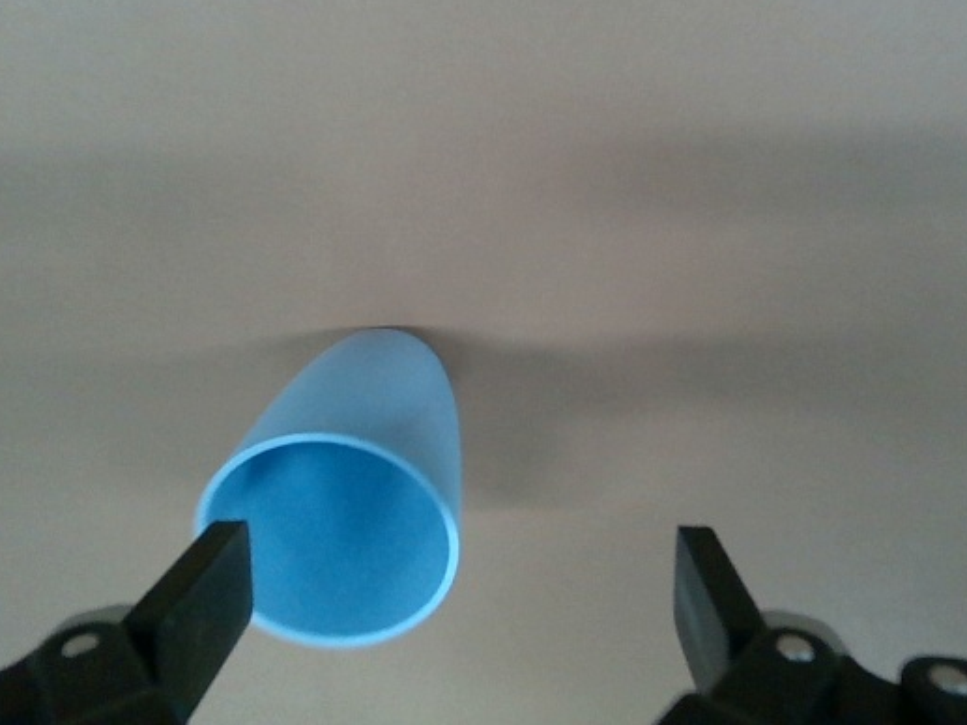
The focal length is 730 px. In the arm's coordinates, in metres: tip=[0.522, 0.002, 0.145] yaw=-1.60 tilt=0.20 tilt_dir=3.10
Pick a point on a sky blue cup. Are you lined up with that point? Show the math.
Sky blue cup: pixel (345, 481)
Going straight down, the gripper lands at: (488, 312)
Error right in the picture ≈ -0.057 m
Error up in the picture ≈ -0.057 m
Picture right, in the arm's axes = (cos(yaw), sin(yaw)) = (cos(-1.60), sin(-1.60)) = (-0.029, -1.000)
Picture up, in the arm's axes = (-sin(yaw), cos(yaw)) = (1.000, -0.029)
Move = error right × picture right + error up × picture up = -0.057 × (-0.029, -1.000) + (-0.057) × (1.000, -0.029) = (-0.055, 0.059) m
New position = tip + move = (0.522, 0.002) + (-0.055, 0.059) = (0.467, 0.061) m
Distance to move = √((-0.055)² + 0.059²) = 0.081 m
Lined up (within 0.02 m)? 0.081 ≥ 0.02, so no
